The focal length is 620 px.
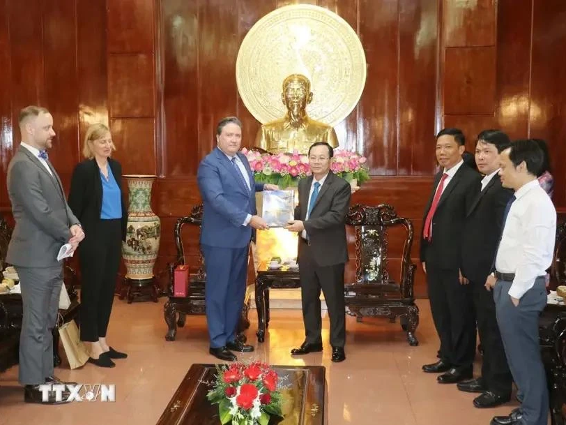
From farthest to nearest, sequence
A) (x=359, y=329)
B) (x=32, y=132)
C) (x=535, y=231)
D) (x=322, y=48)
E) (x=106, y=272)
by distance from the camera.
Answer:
(x=322, y=48)
(x=359, y=329)
(x=106, y=272)
(x=32, y=132)
(x=535, y=231)

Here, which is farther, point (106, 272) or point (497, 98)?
point (497, 98)

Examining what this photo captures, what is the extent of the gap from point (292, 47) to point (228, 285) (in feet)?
10.1

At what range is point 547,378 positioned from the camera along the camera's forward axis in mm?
3001

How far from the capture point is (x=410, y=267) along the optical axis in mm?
4752

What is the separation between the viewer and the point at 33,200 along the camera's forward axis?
3210 mm

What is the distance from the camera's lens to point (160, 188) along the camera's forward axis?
6.59 meters

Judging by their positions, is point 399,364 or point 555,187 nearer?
point 399,364

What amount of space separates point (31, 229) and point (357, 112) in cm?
411

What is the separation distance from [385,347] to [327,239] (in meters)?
1.03

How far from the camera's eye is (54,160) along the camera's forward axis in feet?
22.9

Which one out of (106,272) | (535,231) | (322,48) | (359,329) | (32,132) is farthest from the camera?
(322,48)

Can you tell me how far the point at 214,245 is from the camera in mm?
4146

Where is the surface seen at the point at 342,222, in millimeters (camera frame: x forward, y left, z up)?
(4097, -392, -69)

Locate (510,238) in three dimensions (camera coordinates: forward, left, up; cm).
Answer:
(287, -105, -12)

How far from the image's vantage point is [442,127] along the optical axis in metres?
6.17

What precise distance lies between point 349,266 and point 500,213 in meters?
3.27

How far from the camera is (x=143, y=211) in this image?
600 cm

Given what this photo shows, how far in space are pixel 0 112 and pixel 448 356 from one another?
18.1 feet

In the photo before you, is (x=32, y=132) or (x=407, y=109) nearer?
(x=32, y=132)

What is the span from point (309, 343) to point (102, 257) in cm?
153

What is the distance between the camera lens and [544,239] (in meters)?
2.73

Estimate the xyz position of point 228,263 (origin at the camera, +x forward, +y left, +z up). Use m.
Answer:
(4.17, 0.37, -0.34)
